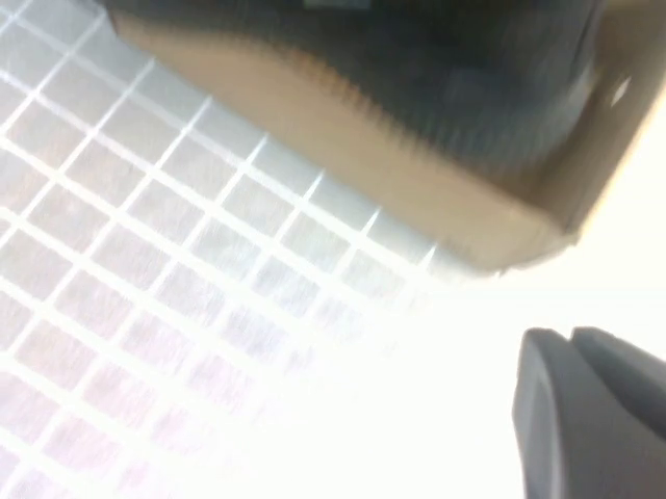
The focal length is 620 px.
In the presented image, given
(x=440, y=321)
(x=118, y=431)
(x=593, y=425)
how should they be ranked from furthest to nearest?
(x=440, y=321), (x=118, y=431), (x=593, y=425)

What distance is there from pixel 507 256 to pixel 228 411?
0.20 metres

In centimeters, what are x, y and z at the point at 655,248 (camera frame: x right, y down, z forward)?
(24.6, -0.6, 47.0)

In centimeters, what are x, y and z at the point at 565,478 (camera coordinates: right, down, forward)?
(2.7, 2.5, 7.2)

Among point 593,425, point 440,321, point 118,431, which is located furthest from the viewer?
point 440,321

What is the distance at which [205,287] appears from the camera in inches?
16.38

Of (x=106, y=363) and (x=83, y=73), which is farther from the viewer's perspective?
(x=83, y=73)

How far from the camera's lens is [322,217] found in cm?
43.8

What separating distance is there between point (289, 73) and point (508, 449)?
0.28 metres

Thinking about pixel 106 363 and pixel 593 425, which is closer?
pixel 593 425

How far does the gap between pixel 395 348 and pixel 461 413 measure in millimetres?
61

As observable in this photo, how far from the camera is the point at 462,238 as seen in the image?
40.5 cm

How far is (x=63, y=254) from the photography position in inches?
16.04

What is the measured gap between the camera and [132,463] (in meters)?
0.39

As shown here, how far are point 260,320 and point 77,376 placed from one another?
0.12 metres

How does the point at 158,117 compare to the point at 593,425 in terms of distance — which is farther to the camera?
the point at 158,117

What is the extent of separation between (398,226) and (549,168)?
12.1 centimetres

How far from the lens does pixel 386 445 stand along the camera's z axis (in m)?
0.41

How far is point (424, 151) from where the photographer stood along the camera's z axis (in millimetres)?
317

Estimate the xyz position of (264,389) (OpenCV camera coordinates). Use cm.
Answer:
(-3.8, 8.6, 40.7)

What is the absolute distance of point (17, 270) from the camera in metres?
0.40

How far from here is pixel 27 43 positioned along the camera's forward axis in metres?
0.43

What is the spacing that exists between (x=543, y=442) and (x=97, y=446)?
0.36m
